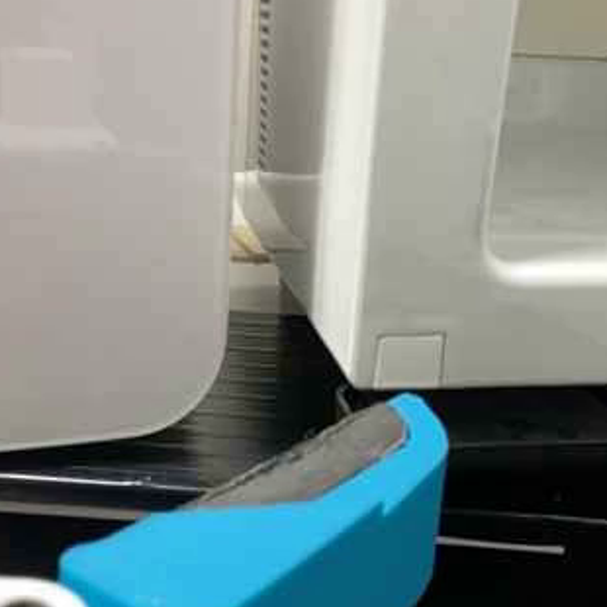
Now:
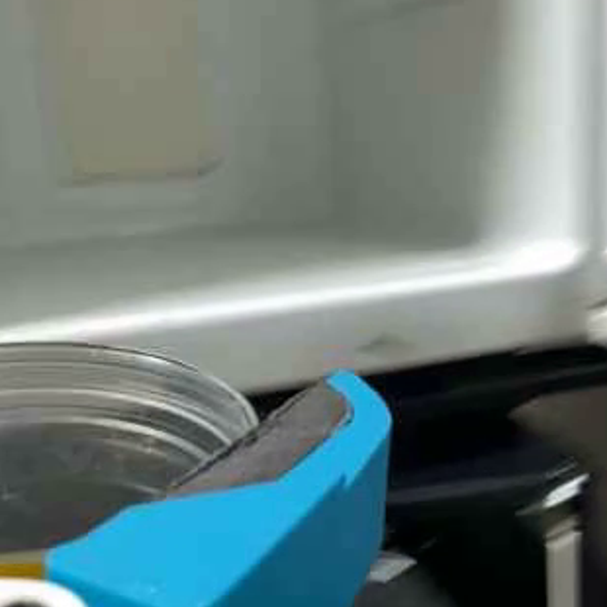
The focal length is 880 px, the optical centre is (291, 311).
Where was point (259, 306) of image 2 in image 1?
out of view
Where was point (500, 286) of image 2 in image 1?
out of view
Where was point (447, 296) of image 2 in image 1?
out of view
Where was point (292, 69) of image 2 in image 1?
out of view
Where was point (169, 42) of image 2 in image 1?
out of view
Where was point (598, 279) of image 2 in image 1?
out of view
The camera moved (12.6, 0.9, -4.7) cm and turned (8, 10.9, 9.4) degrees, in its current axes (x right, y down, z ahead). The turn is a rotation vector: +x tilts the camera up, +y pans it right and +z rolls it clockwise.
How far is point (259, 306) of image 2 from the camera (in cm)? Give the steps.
Match in image 1: out of view, so can't triangulate
Estimated depth ≈ 34.1 cm
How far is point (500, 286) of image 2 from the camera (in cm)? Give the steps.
Match in image 1: out of view, so can't triangulate
Estimated depth ≈ 36.1 cm
